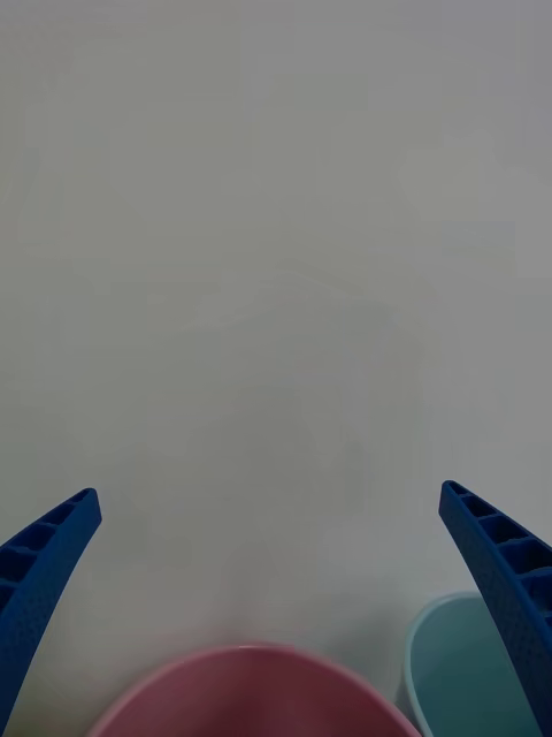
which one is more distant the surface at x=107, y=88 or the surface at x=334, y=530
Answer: The surface at x=334, y=530.
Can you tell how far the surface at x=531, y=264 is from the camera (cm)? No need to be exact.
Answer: 33 centimeters.
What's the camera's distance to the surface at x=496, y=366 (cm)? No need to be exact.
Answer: 33 centimeters.
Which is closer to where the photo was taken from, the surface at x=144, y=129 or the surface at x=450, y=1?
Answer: The surface at x=144, y=129.
